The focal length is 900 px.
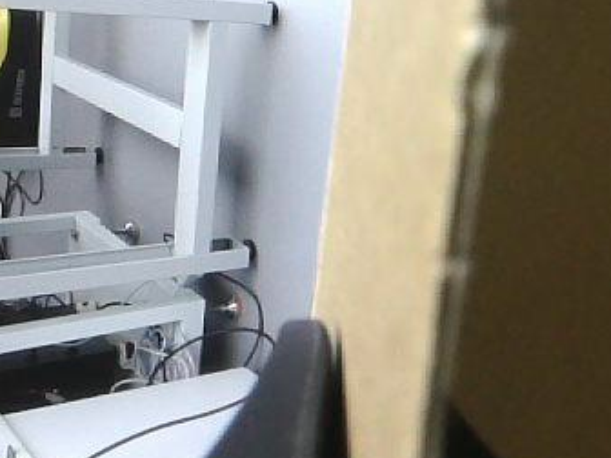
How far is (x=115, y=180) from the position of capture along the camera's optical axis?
254.9cm

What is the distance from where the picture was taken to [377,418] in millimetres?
93

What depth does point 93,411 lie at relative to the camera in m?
1.71

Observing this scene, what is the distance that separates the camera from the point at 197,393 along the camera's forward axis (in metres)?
1.81

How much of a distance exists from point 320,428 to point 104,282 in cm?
176.6

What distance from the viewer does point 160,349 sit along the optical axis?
6.839 ft

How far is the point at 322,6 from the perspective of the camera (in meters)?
1.69

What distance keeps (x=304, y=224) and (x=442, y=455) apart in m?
1.70

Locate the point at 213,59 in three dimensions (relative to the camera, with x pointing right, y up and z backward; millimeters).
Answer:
(-177, 328, -1717)

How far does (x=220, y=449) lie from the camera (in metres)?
0.09

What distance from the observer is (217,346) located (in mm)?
2079

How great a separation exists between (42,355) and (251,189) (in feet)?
1.96

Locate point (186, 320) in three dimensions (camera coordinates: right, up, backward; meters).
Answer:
(-0.259, -0.199, -2.002)

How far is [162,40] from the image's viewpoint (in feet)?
7.36

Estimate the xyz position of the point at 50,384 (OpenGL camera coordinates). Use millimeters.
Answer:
(-559, -338, -2047)

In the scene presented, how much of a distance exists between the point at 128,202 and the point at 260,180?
0.70m
